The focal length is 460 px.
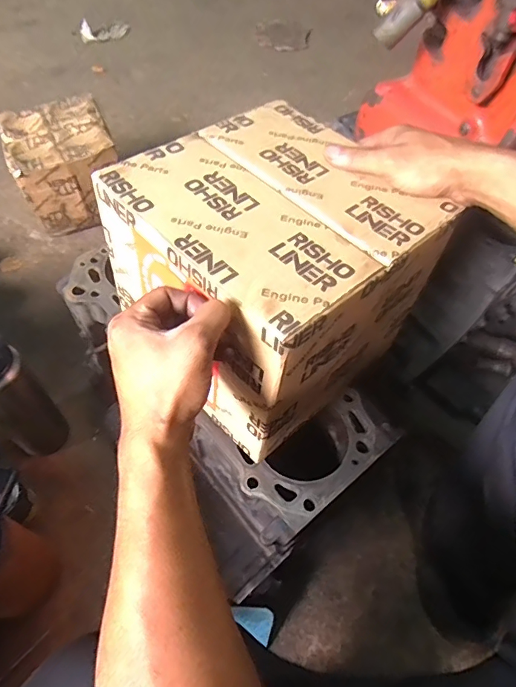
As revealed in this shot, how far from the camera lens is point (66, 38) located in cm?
147.4

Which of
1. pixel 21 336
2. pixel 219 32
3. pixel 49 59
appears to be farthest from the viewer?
pixel 219 32

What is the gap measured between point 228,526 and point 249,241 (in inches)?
15.82

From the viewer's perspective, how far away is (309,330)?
0.316 m

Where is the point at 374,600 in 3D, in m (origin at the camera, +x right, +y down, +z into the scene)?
(0.163, 0.360, 0.644)

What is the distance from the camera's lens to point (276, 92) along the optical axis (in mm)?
1362

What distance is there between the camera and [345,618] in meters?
0.627

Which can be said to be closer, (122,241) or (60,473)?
(122,241)

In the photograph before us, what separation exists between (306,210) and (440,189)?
11.8cm

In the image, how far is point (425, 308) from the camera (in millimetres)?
788

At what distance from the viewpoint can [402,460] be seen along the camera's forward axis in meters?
0.685

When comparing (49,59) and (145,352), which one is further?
(49,59)

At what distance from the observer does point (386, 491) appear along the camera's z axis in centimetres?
71.1

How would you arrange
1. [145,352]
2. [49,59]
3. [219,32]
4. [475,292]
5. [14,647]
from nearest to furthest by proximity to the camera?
1. [145,352]
2. [14,647]
3. [475,292]
4. [49,59]
5. [219,32]

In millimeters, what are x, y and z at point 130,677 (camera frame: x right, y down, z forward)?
(-58, 153, 210)

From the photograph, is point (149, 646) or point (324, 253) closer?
point (149, 646)

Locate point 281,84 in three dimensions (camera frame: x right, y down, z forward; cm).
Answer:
(7.1, -77.2, 136.7)

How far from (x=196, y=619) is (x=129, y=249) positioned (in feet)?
0.981

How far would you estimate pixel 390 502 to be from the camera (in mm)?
706

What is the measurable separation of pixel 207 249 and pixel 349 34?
1562 millimetres

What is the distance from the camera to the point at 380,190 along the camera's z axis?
0.409 metres

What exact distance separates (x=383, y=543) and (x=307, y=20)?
1824mm

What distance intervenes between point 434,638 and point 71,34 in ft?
6.061
